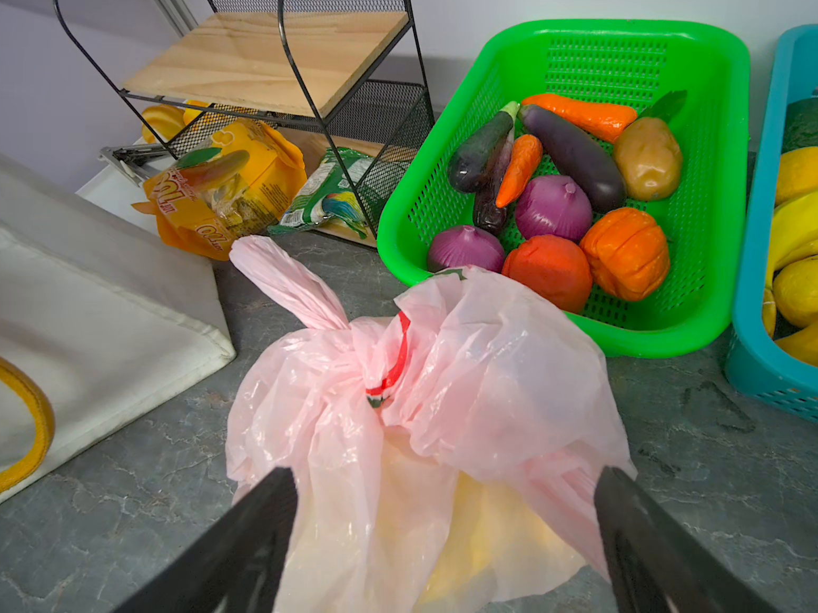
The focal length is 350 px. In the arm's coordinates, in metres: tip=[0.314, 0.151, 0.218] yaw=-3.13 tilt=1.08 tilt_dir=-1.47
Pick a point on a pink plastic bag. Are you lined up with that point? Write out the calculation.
Pink plastic bag: at (425, 375)
Spot straight below the gripper: (490, 524)
Offset right in the image ≈ -0.013 m
Offset up in the image ≈ 0.045 m
Image right, in the arm's axes = (cos(yaw), sin(yaw)) = (cos(-3.13), sin(-3.13)) = (-1.000, -0.012)
Image up, in the arm's axes = (-sin(yaw), cos(yaw)) = (0.012, -1.000)
Move = offset right · image right + offset up · image up = -0.013 · (-1.000, -0.012) + 0.045 · (0.012, -1.000) = (0.014, -0.045) m
Target = tip + move = (0.314, 0.151) + (0.014, -0.045) = (0.328, 0.106) m
Length of the move = √(0.014² + (-0.045)²) = 0.047 m
Lined up (within 0.02 m)? 0.047 ≥ 0.02, so no
